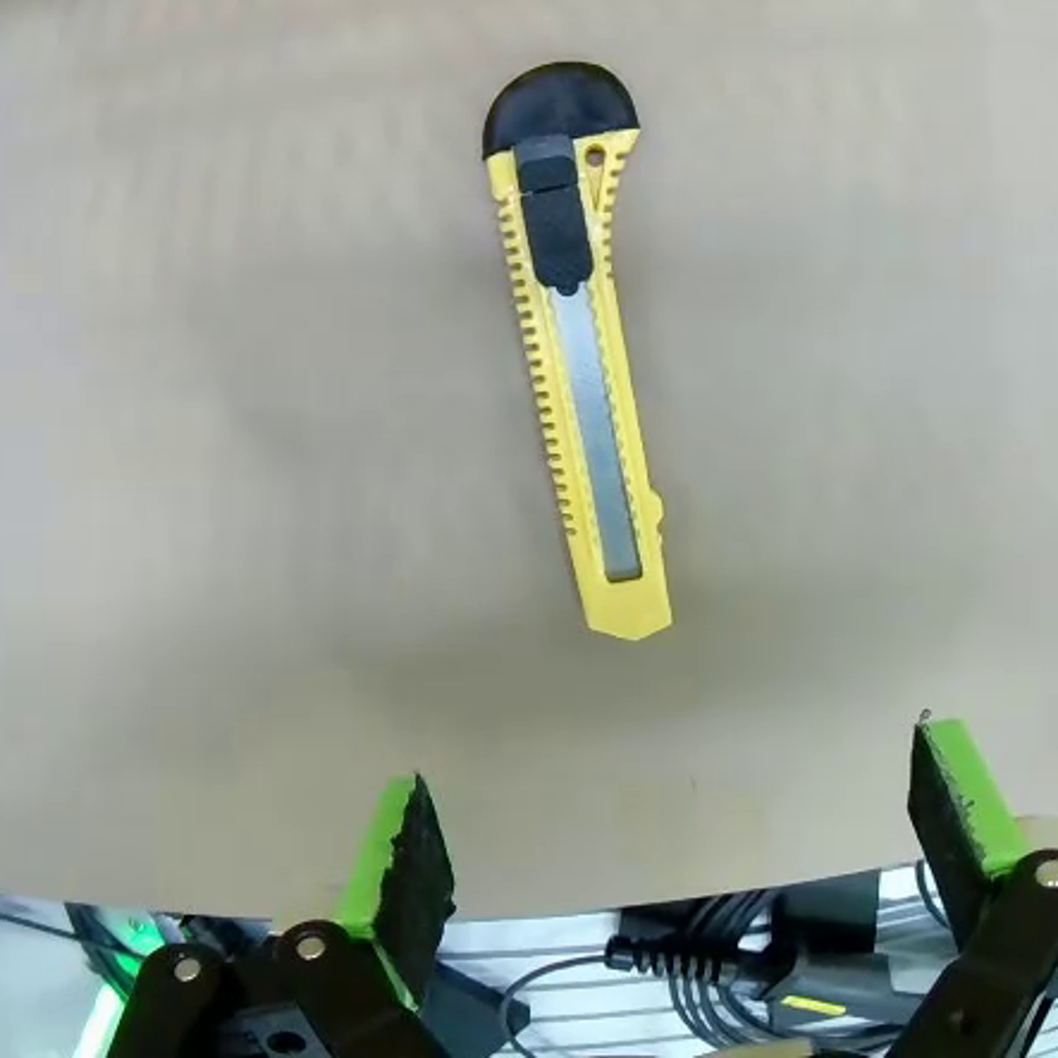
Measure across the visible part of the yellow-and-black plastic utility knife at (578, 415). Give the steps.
True span ≈ 14.1 cm
Endpoints: (555, 65), (593, 628)
Span in pixels = √((593 − 555)² + (628 − 65)²) = 564 px
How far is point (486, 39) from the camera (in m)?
0.193
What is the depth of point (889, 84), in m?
0.200
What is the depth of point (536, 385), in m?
0.208
